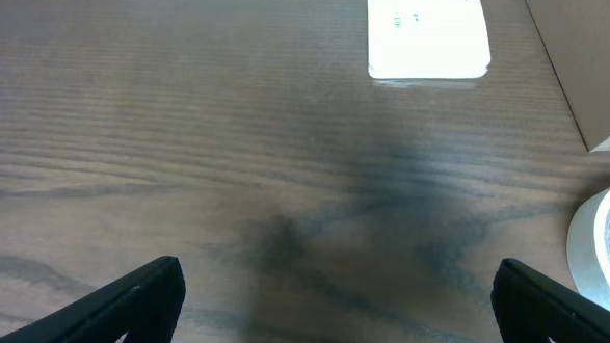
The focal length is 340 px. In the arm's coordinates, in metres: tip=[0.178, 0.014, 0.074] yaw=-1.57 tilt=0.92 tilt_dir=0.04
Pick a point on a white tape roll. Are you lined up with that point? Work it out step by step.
White tape roll: at (599, 282)
Going straight down, the gripper lands at: (342, 298)
Gap right in the image ≈ 0.120 m
Gap up in the image ≈ 0.006 m
Image right, in the arm's axes = (cos(yaw), sin(yaw)) = (cos(-1.57), sin(-1.57)) = (0.001, -1.000)
Image up, in the arm's axes = (-sin(yaw), cos(yaw)) = (1.000, 0.001)
Move = gap right * image right + gap up * image up = 0.120 * (0.001, -1.000) + 0.006 * (1.000, 0.001) = (0.006, -0.120) m
Goal = tip + move = (0.178, 0.014) + (0.006, -0.120) = (0.184, -0.106) m
Distance to move = sqrt(0.006^2 + (-0.120)^2) = 0.120 m
Lined up (within 0.02 m)? 0.120 >= 0.02, so no
